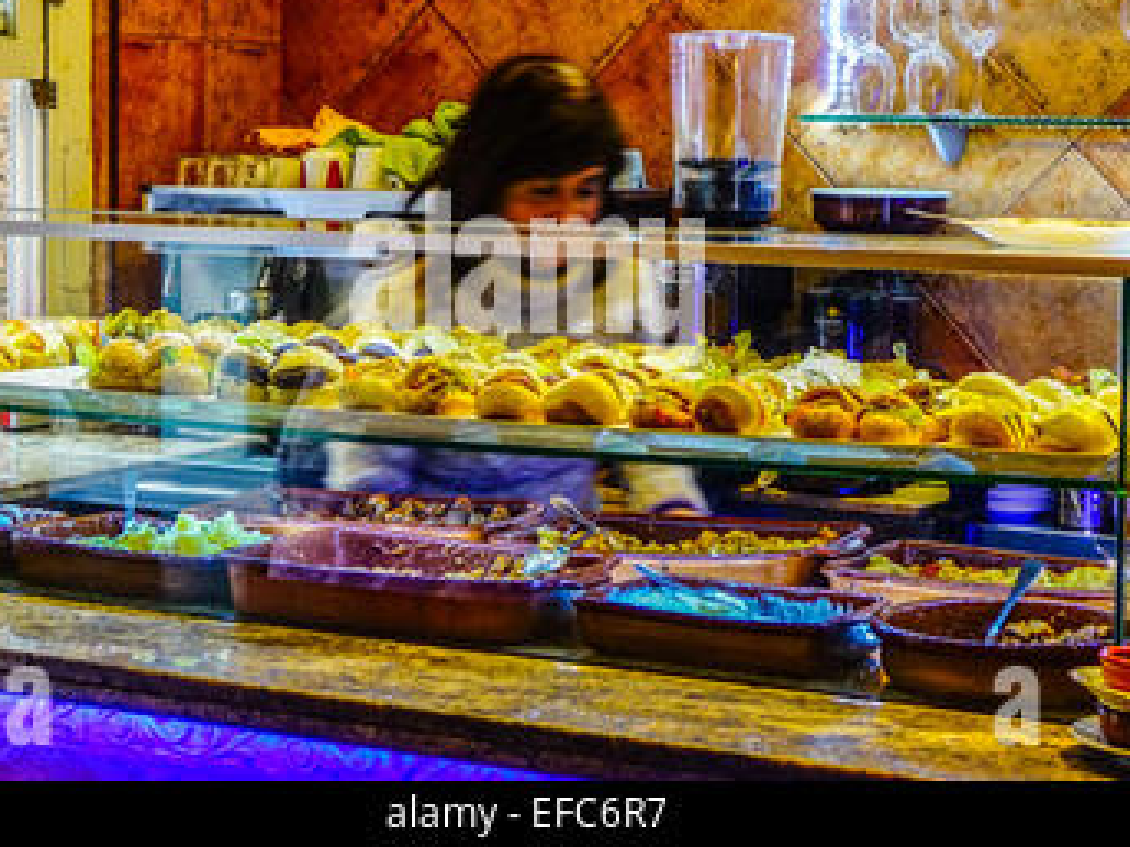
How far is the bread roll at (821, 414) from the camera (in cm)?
212.5
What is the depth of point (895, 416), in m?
2.102
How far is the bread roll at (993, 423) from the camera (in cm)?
205.7
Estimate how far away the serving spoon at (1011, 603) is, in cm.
211.7
